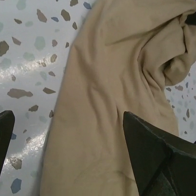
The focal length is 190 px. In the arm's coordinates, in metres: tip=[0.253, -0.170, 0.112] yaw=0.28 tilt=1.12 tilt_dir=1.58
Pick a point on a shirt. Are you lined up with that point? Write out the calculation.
Shirt: pixel (123, 77)
Going straight down, the gripper lands at: (31, 117)
Error right in the picture ≈ 0.143 m
Error up in the picture ≈ 0.066 m
Picture right, in the arm's axes = (cos(yaw), sin(yaw)) = (cos(0.28), sin(0.28)) = (0.961, 0.276)
Picture up, in the arm's axes = (-sin(yaw), cos(yaw)) = (-0.276, 0.961)
Move = error right × picture right + error up × picture up = 0.143 × (0.961, 0.276) + 0.066 × (-0.276, 0.961) = (0.119, 0.103) m
New position = tip + move = (0.253, -0.170) + (0.119, 0.103) = (0.372, -0.067) m
Distance to move = √(0.119² + 0.103²) = 0.157 m
Lined up (within 0.02 m)? 0.157 ≥ 0.02, so no
